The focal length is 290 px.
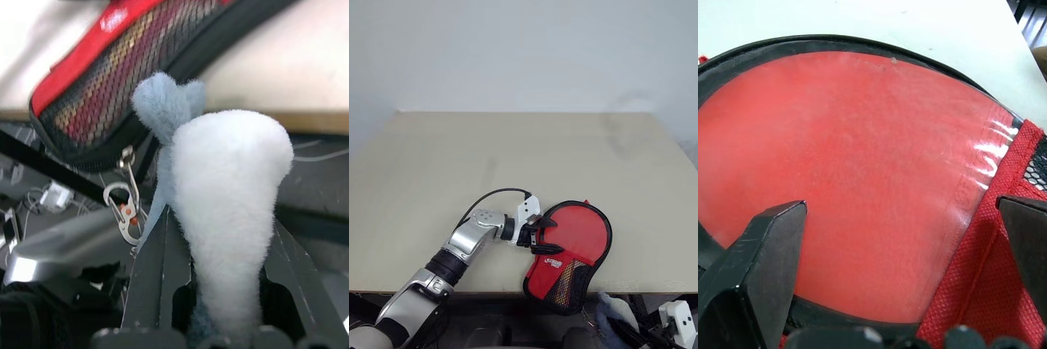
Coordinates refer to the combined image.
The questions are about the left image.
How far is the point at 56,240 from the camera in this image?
15.32 inches

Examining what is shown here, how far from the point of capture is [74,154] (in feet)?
0.600

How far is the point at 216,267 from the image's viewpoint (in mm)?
65

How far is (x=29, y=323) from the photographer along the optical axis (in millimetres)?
204

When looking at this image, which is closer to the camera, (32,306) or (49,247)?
(32,306)

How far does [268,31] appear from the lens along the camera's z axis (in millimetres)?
174

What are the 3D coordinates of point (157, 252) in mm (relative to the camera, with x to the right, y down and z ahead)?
(-4, 18, 67)

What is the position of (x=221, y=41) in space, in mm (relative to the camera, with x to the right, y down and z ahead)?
(28, -79, 171)

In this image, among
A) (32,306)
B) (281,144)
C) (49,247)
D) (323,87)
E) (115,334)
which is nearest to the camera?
(115,334)

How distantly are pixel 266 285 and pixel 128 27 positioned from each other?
0.190 meters

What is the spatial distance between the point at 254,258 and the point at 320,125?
4.52 inches

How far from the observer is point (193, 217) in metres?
0.068

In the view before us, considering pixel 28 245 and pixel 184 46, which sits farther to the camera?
pixel 28 245

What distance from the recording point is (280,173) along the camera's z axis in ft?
0.239

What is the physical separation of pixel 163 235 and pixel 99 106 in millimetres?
134

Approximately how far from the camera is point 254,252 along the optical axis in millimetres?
64
